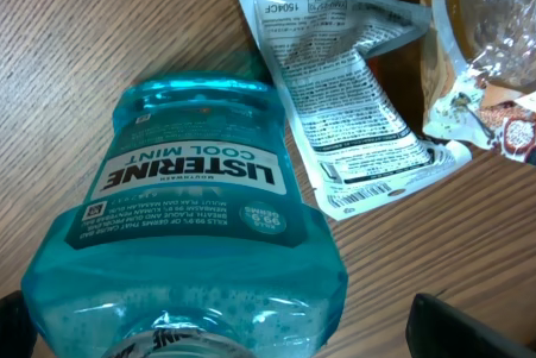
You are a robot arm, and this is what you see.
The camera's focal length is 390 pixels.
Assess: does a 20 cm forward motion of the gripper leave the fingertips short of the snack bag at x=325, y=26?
No.

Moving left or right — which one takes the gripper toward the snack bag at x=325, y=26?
Right.

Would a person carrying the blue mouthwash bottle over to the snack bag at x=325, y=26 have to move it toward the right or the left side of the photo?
Right.

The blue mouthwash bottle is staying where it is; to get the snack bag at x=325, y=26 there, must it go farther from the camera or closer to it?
Closer.

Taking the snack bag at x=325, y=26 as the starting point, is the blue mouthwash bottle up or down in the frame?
Down.

